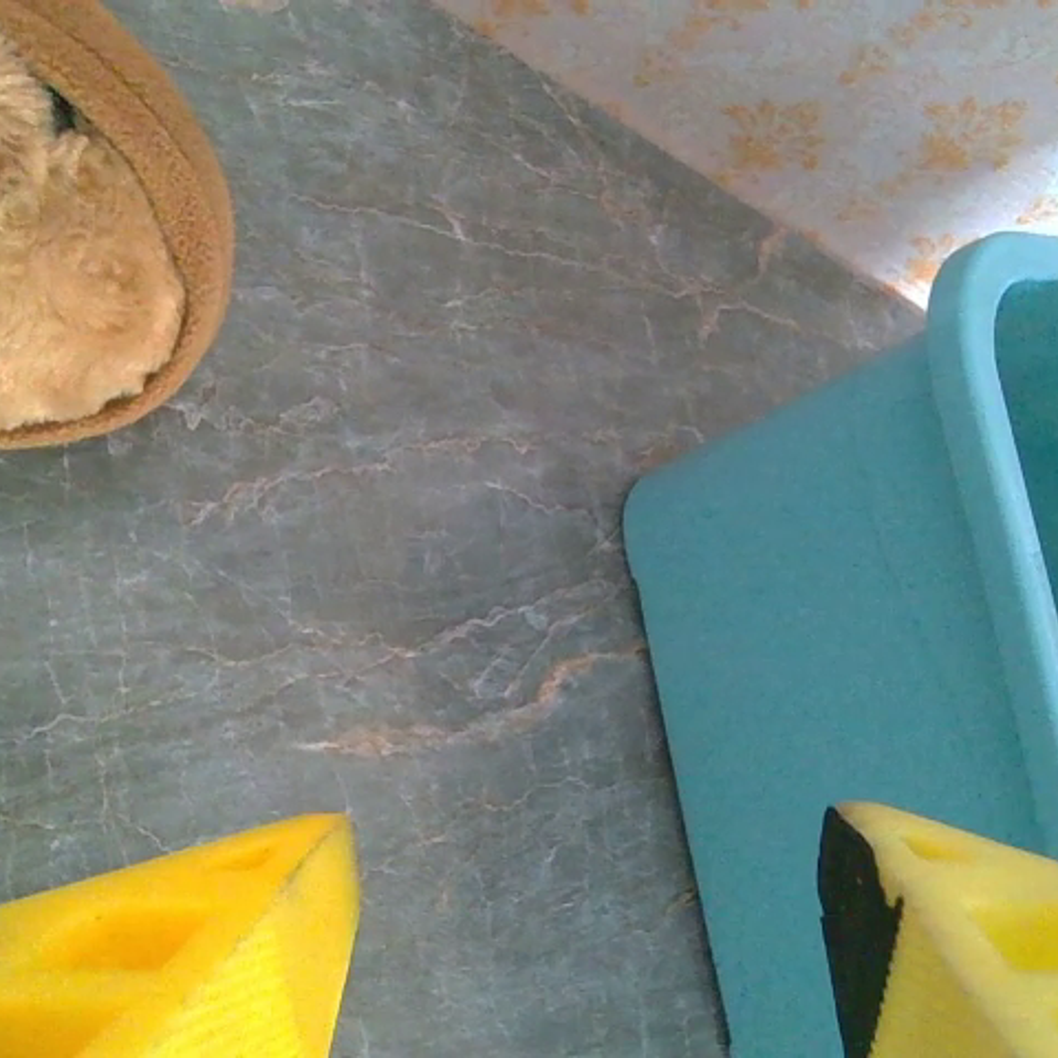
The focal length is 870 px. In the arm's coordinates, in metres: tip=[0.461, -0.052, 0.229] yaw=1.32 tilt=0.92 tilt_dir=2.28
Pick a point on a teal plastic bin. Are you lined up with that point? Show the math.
Teal plastic bin: at (981, 583)
Going straight down, the gripper lands at: (179, 794)
Gap right in the image: about 0.155 m
Gap up in the image: about 0.053 m
Image right, in the arm's axes = (cos(yaw), sin(yaw)) = (cos(1.32), sin(1.32)) = (0.248, 0.969)
Image up, in the arm's axes = (-sin(yaw), cos(yaw)) = (-0.969, 0.248)
Move = gap right * image right + gap up * image up = 0.155 * (0.248, 0.969) + 0.053 * (-0.969, 0.248) = (-0.013, 0.163) m
Goal = tip + move = (0.461, -0.052) + (-0.013, 0.163) = (0.448, 0.111) m
Length of the move = sqrt((-0.013)^2 + 0.163^2) = 0.164 m
Lined up (within 0.02 m)? 0.164 >= 0.02, so no
